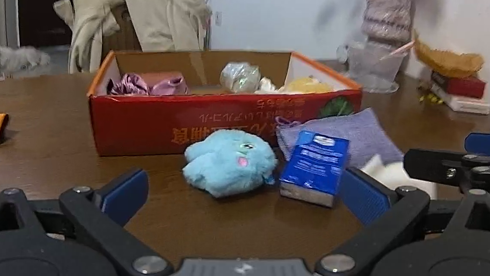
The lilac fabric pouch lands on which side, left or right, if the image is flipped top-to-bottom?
Right.

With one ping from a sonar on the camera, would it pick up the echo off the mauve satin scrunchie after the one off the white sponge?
Yes.

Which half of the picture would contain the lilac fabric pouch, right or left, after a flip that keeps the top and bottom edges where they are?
Left.

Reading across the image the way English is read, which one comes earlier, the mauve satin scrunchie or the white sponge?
The mauve satin scrunchie.

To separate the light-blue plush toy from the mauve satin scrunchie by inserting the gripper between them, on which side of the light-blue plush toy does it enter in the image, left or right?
Left.

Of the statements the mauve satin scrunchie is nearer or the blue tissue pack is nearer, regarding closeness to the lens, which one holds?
The blue tissue pack is nearer.

